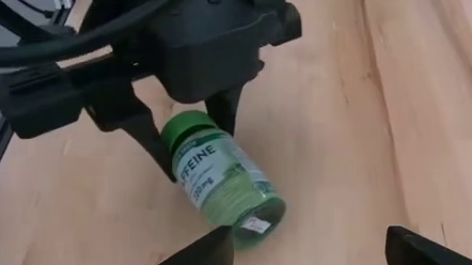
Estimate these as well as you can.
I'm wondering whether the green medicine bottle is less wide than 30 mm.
nope
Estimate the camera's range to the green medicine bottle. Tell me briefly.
Estimated at 210 mm.
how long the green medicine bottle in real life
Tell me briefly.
103 mm end to end.
